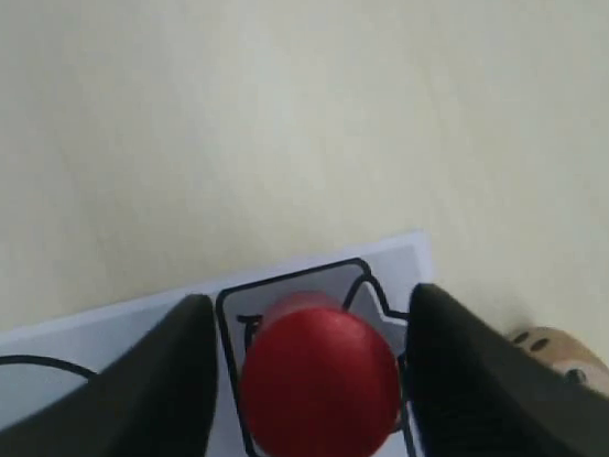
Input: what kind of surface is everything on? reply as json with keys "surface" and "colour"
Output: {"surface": "smooth flat surface, like a tabletop", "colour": "pale cream"}
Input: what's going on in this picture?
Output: two dark gripper fingers are around a round red object above a white sheet with black lines, with a tan object with dark spots off to the right.
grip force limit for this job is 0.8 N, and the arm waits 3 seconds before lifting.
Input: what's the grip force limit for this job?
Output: the grip force limit is 0.8 N.
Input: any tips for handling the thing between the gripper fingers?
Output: keep a gentle, even grip on both sides since it's rounded and could roll or slip out.
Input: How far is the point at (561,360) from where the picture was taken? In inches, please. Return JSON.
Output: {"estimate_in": 5.7}
